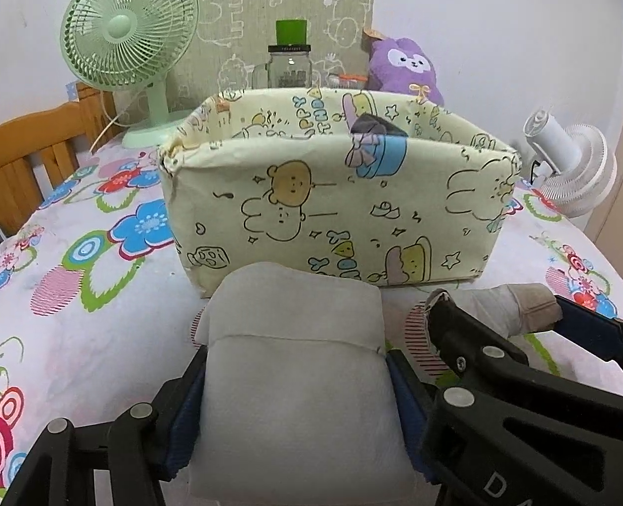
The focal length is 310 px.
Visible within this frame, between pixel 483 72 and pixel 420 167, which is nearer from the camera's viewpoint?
pixel 420 167

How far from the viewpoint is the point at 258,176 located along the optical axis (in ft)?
0.42

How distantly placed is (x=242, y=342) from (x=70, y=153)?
2.460 feet

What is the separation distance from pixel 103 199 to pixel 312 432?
34.2cm

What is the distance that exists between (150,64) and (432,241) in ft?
1.42

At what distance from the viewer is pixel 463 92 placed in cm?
61.5

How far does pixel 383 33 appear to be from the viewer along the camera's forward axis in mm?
518

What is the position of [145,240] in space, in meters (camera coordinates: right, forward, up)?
(-0.140, 0.232, 0.012)

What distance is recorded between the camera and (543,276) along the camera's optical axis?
20.8cm

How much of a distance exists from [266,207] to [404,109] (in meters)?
0.20

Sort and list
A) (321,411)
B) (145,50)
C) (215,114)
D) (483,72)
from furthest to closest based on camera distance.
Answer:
(483,72)
(145,50)
(215,114)
(321,411)

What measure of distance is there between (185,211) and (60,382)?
0.435ft

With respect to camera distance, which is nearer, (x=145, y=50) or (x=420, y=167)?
(x=420, y=167)

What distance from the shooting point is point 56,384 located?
0.404ft

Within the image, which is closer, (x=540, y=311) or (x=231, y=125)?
(x=540, y=311)

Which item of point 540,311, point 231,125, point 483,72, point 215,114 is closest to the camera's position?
point 540,311

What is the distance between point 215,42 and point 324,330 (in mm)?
630

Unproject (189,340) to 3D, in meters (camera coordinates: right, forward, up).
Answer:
(-0.070, 0.160, -0.049)

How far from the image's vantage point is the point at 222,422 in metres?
0.08

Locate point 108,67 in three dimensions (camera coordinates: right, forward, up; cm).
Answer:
(-28.1, 30.3, 26.9)

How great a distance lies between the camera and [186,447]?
6.8 cm

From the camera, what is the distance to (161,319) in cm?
17.0

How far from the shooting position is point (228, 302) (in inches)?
4.18
